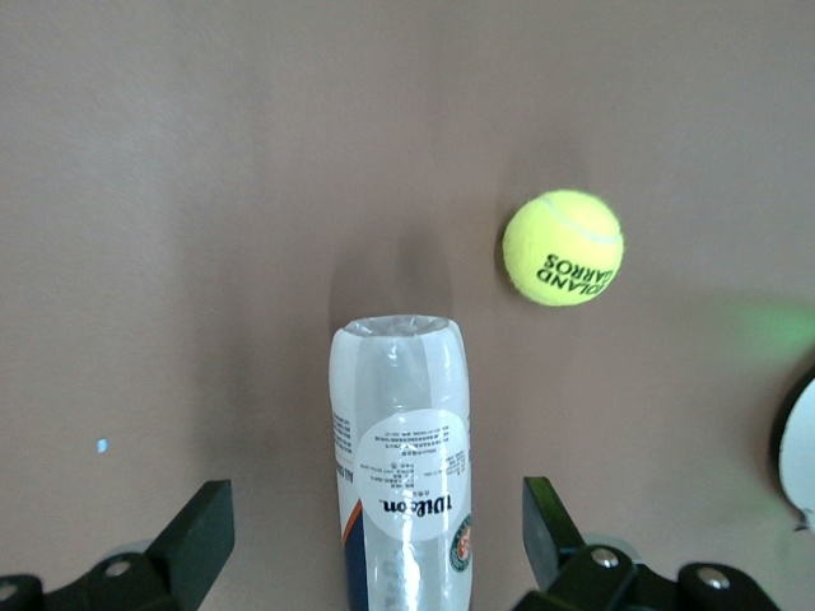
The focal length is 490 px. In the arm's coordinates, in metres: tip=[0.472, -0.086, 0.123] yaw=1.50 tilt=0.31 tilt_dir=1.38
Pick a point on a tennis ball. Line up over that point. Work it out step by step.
Tennis ball: pixel (564, 247)
Spot straight below the gripper: (330, 397)
Offset right in the picture ≈ 0.126 m
Offset up in the picture ≈ 0.074 m
Picture right, in the arm's axes = (cos(yaw), sin(yaw)) = (cos(1.50), sin(1.50)) = (0.071, 0.997)
Picture up, in the arm's axes = (-sin(yaw), cos(yaw)) = (-0.997, 0.071)
Move = offset right × picture right + offset up × picture up = 0.126 × (0.071, 0.997) + 0.074 × (-0.997, 0.071) = (-0.065, 0.131) m
New position = tip + move = (0.472, -0.086) + (-0.065, 0.131) = (0.407, 0.045) m
Length of the move = √((-0.065)² + 0.131²) = 0.146 m
Already lined up (within 0.02 m)? 0.146 ≥ 0.02, so no
